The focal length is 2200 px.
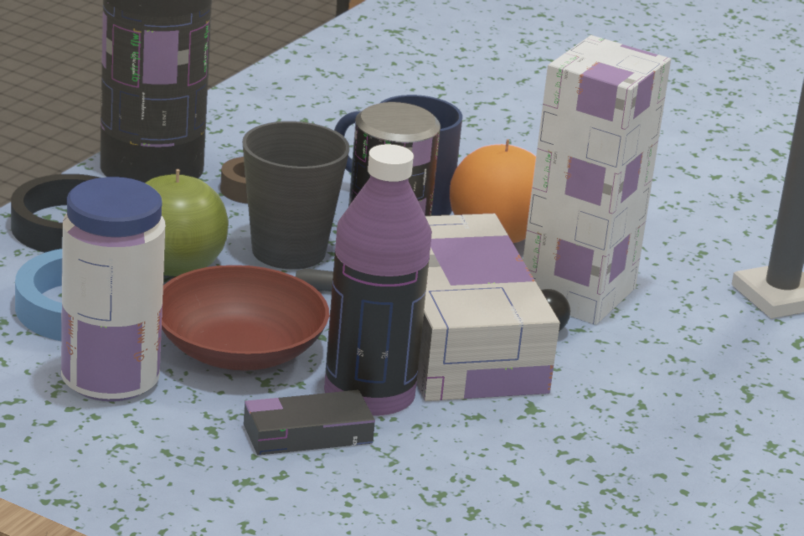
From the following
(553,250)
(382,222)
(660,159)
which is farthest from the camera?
(660,159)

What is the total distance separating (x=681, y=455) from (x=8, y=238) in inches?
22.17

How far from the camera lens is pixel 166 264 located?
167.0cm

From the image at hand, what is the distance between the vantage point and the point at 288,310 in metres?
1.64

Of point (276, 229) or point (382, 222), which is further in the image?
point (276, 229)

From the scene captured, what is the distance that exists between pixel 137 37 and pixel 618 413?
50.1cm

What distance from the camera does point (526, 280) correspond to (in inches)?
63.71

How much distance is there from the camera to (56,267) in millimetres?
1665

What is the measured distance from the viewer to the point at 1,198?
3.41 meters

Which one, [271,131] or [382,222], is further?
[271,131]

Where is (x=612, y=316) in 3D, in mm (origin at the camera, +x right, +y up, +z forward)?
(164, -37, 1707)

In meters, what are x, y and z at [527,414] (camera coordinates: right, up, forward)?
(0.089, -0.105, 1.571)

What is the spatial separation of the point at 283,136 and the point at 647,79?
0.30 metres

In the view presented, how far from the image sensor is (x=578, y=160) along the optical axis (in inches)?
64.61

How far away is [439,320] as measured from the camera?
1.56 m

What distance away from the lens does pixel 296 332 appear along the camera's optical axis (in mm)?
1627

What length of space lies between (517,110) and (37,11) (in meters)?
2.21
